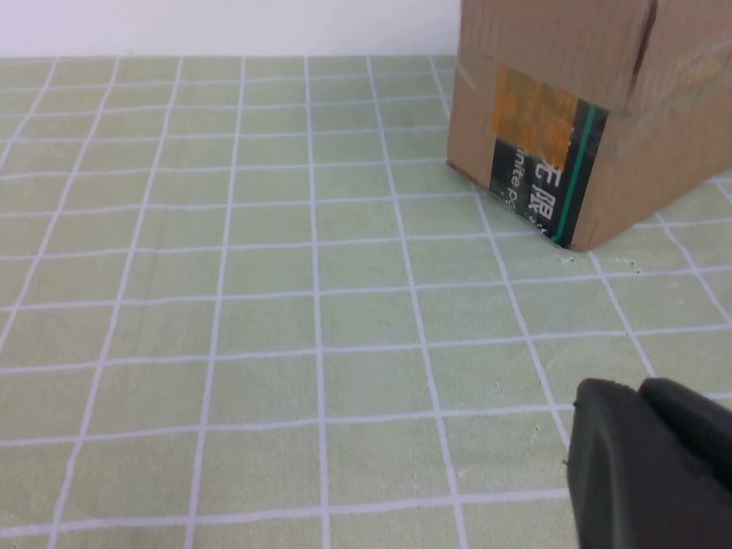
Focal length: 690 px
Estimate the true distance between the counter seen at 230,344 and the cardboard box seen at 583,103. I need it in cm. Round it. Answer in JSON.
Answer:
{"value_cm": 20}
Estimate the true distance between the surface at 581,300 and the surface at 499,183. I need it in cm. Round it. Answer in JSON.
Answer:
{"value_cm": 9}
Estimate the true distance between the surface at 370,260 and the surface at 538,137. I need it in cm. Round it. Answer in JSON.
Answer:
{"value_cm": 11}
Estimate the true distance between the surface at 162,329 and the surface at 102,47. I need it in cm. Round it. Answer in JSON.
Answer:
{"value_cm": 33}
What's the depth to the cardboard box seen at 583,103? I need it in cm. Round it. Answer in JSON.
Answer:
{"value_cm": 32}
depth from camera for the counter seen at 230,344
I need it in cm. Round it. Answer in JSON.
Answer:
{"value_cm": 33}
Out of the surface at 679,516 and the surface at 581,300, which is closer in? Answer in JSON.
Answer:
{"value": "surface at 679,516"}
